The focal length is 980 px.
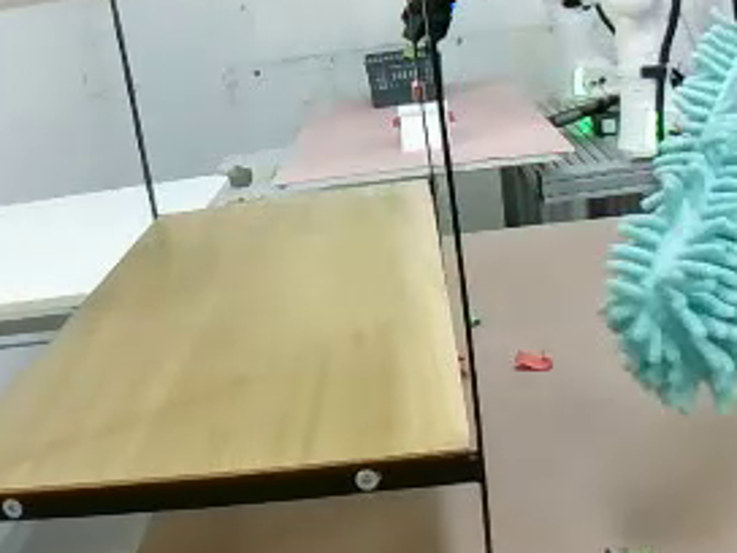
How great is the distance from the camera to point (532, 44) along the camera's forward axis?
11.287 feet

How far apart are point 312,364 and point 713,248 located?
23.2 cm

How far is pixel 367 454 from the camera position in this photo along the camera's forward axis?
0.321 metres

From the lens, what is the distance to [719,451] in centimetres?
60.1

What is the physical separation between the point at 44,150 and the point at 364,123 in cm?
108.7

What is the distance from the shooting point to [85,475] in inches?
13.04

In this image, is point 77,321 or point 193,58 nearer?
point 77,321

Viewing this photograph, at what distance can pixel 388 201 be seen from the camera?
2.095ft

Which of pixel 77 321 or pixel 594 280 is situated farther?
pixel 594 280

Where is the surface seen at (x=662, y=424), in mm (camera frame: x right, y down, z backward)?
(202, 99, -646)

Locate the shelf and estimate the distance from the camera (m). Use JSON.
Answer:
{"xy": [193, 342], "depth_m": 0.442}

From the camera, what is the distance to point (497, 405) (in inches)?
27.76

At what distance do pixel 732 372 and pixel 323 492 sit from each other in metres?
0.266

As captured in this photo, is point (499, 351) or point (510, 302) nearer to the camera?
point (499, 351)

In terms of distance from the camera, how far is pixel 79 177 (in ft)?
10.307

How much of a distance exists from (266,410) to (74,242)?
1.050 m

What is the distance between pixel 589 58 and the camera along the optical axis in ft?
8.633

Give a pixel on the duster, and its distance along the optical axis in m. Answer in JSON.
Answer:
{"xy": [716, 215], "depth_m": 0.510}

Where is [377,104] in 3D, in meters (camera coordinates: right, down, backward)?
(0.030, -0.456, -2.584)
